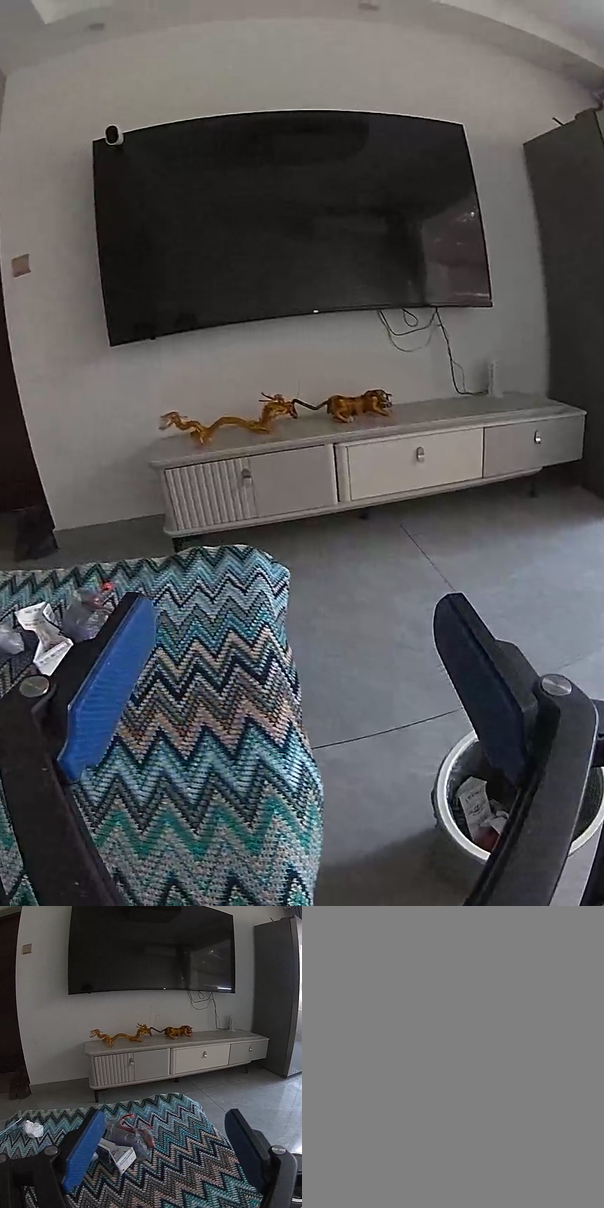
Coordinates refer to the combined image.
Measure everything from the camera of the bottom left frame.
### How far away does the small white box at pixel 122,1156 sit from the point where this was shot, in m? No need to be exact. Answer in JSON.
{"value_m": 0.34}

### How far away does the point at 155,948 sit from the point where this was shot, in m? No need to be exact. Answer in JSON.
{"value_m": 1.42}

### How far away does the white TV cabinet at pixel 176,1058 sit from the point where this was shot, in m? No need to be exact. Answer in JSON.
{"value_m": 1.55}

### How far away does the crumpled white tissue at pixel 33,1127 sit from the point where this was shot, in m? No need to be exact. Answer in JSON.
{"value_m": 0.42}

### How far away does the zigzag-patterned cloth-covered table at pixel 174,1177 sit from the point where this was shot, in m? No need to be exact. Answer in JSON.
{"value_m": 0.33}

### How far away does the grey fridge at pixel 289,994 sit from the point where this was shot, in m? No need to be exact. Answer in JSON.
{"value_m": 1.48}

